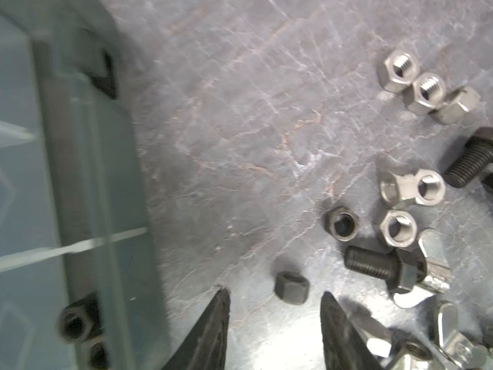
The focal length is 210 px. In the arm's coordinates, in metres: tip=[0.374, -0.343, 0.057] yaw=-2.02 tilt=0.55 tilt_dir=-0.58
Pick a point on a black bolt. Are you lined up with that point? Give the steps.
Black bolt: at (491, 143)
Going straight down, the gripper lands at: (268, 266)
Gap right in the picture ≈ 0.146 m
Gap up in the picture ≈ 0.077 m
Picture right, in the arm's axes = (cos(yaw), sin(yaw)) = (cos(-2.02), sin(-2.02)) = (-0.434, -0.901)
Picture up, in the arm's axes = (-sin(yaw), cos(yaw)) = (0.901, -0.434)
Move = gap right · picture right + gap up · picture up = 0.146 · (-0.434, -0.901) + 0.077 · (0.901, -0.434) = (0.006, -0.165) m
New position = tip + move = (0.374, -0.343) + (0.006, -0.165) = (0.380, -0.508) m
Length of the move = √(0.006² + (-0.165)²) = 0.165 m
Lined up (within 0.02 m)? 0.165 ≥ 0.02, so no
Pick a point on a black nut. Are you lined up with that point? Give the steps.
Black nut: at (291, 285)
Going straight down, the gripper lands at: (268, 266)
Gap right in the picture ≈ 0.013 m
Gap up in the picture ≈ -0.006 m
Picture right, in the arm's axes = (cos(yaw), sin(yaw)) = (cos(-2.02), sin(-2.02)) = (-0.434, -0.901)
Picture up, in the arm's axes = (-sin(yaw), cos(yaw)) = (0.901, -0.434)
Move = gap right · picture right + gap up · picture up = 0.013 · (-0.434, -0.901) + (-0.006) · (0.901, -0.434) = (-0.011, -0.009) m
New position = tip + move = (0.374, -0.343) + (-0.011, -0.009) = (0.363, -0.352) m
Length of the move = √((-0.011)² + (-0.009)²) = 0.014 m
Lined up (within 0.02 m)? 0.014 < 0.02, so yes
